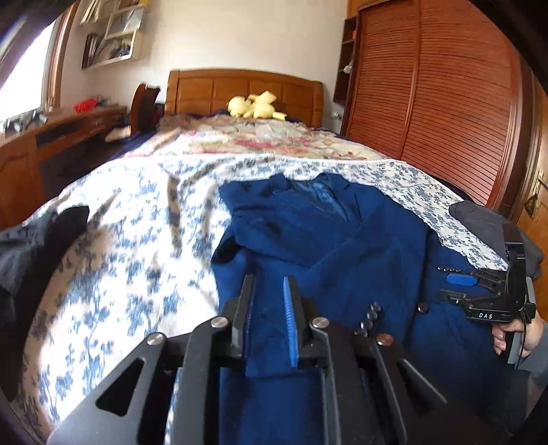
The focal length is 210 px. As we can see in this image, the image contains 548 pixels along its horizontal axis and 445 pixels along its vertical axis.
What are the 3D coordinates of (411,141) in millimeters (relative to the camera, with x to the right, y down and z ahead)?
(839, -520, 993)

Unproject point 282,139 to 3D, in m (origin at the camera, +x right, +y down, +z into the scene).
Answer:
(0.064, -0.544, 1.222)

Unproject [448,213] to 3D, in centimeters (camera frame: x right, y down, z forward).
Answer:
(61.1, -4.8, 53.8)

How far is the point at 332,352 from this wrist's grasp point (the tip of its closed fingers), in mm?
74

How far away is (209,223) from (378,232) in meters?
0.317

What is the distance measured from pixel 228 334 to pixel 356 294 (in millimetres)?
179

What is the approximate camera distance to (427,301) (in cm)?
21.2

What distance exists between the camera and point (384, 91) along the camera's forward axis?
3.681 ft

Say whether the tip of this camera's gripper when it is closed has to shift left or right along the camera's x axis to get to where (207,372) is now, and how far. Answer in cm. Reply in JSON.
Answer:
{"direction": "left", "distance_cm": 1.9}

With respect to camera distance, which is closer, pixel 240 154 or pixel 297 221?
pixel 297 221

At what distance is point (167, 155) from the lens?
0.698 metres

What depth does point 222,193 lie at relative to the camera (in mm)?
419

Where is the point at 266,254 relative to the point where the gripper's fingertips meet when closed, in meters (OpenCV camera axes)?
(-0.007, 0.001, 0.144)

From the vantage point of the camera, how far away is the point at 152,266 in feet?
0.815

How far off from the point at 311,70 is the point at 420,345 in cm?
227.3

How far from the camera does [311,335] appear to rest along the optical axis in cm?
7.4

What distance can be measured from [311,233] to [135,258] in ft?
0.906

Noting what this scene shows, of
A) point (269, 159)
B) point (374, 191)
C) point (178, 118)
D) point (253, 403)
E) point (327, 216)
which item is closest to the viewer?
point (253, 403)

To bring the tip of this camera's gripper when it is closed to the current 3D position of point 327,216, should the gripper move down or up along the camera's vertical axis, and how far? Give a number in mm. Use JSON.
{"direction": "up", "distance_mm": 57}

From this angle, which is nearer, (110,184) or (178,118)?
(110,184)

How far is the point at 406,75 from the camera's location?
2.893 ft

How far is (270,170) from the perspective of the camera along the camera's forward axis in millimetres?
638

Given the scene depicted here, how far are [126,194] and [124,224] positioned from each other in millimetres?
136

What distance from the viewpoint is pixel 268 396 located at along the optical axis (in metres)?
0.113

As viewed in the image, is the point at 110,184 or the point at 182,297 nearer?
the point at 182,297

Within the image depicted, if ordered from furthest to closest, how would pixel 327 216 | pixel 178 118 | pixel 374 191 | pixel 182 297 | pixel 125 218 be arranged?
pixel 178 118 > pixel 374 191 > pixel 327 216 > pixel 125 218 > pixel 182 297

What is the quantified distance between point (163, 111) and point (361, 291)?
1.942 meters
